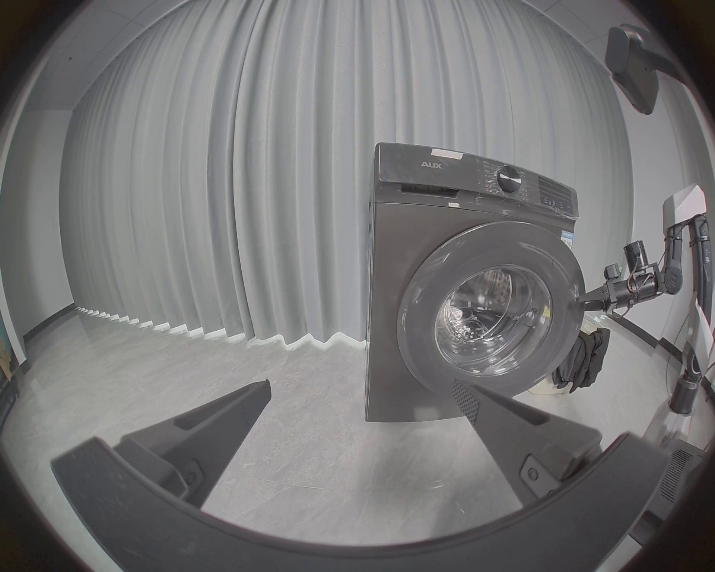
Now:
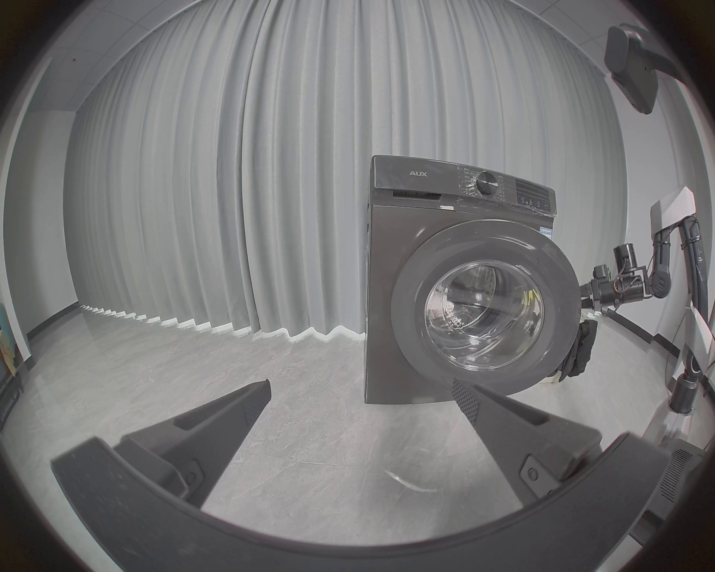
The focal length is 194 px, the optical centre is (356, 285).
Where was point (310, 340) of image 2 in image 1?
[307, 348]
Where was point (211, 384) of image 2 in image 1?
[202, 396]
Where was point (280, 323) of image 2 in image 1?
[275, 330]
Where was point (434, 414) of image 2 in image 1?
[441, 432]
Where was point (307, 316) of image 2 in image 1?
[304, 322]
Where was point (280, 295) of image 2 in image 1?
[275, 300]
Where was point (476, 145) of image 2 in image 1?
[485, 141]
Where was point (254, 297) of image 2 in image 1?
[247, 302]
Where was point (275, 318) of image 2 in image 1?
[270, 324]
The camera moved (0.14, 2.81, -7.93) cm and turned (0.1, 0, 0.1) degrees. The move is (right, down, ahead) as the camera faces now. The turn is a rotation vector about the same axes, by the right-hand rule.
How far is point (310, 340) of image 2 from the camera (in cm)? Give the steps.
Same point in image 1: (307, 348)
Lens distortion: small
With the camera's turn undone = (307, 348) rotated by (-0.1, 0, -0.1) degrees = (307, 348)
Shift in y = 348 − 340 = 8 px, too small to triangulate
Depth by eye ≈ 112.7 cm
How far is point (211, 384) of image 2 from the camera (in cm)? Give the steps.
Same point in image 1: (202, 396)
Lens distortion: too large to triangulate
Depth by eye ≈ 72.7 cm
